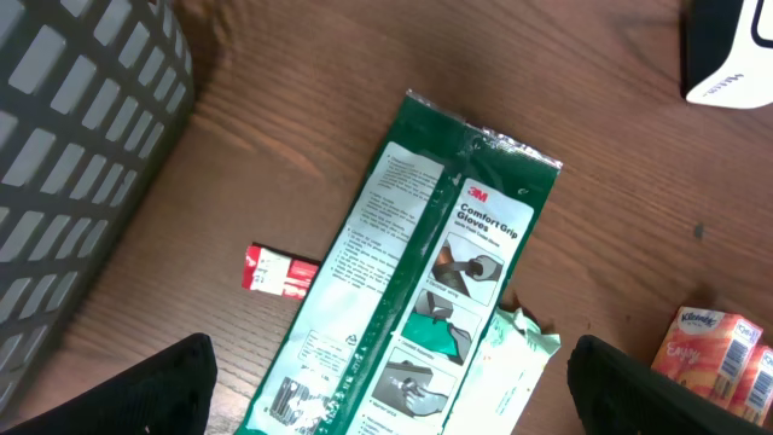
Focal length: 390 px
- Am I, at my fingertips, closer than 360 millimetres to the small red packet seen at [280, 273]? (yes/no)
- yes
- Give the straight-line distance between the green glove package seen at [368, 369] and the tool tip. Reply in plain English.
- The distance from the fingertips to the green glove package seen at [368, 369] is 204 millimetres.
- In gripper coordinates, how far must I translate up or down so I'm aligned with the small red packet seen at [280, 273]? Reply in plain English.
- The up/down offset of the small red packet seen at [280, 273] from the tool axis, in the end effector's frame, is 100 millimetres down.
